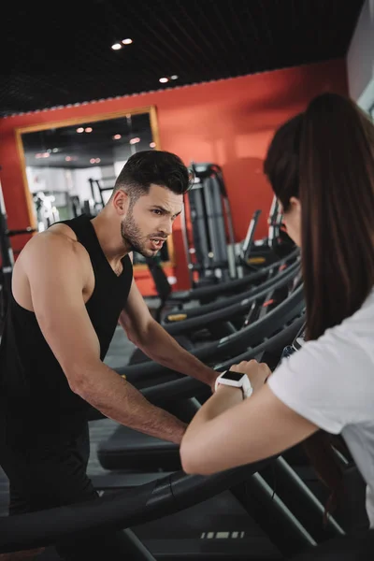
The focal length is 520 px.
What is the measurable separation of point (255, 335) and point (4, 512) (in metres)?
1.54

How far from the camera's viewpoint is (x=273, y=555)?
1936 millimetres

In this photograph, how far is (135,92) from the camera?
8102 millimetres

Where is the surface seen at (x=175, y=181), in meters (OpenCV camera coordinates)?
(-0.04, -0.30, 1.58)

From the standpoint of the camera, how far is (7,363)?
1569 mm

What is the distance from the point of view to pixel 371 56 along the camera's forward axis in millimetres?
4957

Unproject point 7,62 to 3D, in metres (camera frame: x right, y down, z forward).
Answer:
(-2.02, -2.45, 5.81)

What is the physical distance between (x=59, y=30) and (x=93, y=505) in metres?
4.90

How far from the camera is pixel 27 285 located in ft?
4.73

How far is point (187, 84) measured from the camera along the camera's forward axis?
26.4 feet

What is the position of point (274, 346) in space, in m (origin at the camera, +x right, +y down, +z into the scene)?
(0.29, 0.22, 1.73)

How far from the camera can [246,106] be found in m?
7.95

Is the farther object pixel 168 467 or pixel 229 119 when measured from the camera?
pixel 229 119

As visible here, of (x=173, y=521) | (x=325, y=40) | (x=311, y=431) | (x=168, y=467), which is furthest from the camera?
(x=325, y=40)

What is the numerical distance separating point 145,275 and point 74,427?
22.5 ft

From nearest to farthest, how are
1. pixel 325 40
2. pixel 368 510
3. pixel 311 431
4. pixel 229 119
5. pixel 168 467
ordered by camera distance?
pixel 311 431
pixel 368 510
pixel 168 467
pixel 325 40
pixel 229 119

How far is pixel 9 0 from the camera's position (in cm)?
416

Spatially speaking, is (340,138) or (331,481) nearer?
(340,138)

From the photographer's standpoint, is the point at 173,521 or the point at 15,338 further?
the point at 173,521

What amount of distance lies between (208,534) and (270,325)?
36.0 inches

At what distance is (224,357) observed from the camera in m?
2.47

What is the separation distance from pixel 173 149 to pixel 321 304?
25.4 ft

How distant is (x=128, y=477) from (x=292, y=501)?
1131 millimetres
